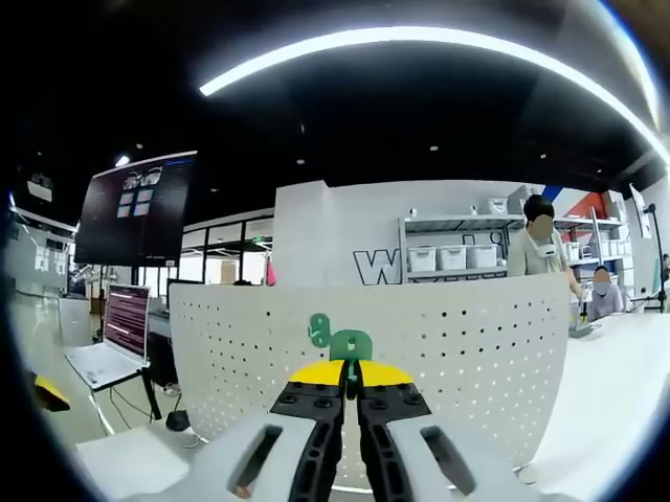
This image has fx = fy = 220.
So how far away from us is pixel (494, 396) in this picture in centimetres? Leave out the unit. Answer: 20.6
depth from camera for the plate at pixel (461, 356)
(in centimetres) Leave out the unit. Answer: 22.7
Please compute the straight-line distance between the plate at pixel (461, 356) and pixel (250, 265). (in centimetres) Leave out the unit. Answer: 399.7
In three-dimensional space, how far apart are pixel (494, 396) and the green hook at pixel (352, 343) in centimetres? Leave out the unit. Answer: 25.4
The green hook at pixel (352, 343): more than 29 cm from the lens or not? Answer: No.
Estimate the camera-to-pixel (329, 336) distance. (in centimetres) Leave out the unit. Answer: 26.4
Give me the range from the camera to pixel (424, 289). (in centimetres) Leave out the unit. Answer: 24.9
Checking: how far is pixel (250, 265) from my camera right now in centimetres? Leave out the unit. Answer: 374.7
